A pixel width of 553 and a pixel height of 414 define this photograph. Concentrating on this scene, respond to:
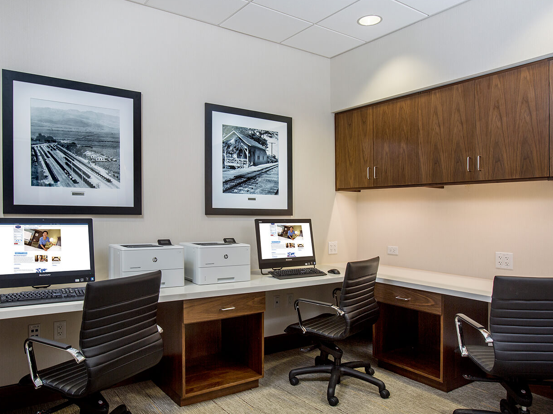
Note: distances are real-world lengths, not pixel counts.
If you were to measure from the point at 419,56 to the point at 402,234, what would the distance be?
148 centimetres

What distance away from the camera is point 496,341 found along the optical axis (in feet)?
6.64

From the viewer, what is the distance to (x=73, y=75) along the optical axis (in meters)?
2.55

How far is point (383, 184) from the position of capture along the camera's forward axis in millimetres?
3462

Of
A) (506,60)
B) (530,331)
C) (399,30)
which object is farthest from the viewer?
(399,30)

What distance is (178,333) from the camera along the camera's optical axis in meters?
2.44

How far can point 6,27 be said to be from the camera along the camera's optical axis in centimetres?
234

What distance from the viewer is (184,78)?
301 cm

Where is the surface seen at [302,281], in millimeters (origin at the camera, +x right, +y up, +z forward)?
(183, -522, 2886)

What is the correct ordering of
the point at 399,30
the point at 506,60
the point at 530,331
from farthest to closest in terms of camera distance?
the point at 399,30, the point at 506,60, the point at 530,331

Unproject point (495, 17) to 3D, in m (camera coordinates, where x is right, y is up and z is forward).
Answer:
(1.42, 1.22, 2.70)

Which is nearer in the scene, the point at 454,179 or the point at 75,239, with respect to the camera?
the point at 75,239

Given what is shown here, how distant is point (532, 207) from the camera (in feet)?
9.31

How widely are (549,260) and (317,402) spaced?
177 cm

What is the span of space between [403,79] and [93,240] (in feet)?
8.42

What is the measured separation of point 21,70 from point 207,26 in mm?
1369

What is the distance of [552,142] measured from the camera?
2.49 metres

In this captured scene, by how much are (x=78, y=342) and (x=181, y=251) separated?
0.88m

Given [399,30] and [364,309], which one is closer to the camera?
[364,309]

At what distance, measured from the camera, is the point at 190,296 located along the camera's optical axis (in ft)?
7.77

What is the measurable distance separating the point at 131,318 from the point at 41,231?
0.82 m

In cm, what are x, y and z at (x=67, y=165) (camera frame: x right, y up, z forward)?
(-131, 26, 251)
